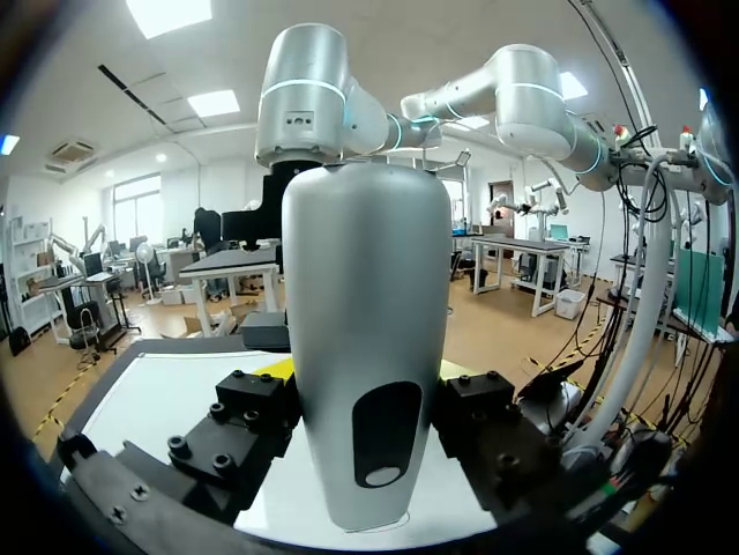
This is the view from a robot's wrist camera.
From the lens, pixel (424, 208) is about 0.067 m away.
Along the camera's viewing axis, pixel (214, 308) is 2.756 m out.
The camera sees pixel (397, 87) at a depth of 2.341 m.
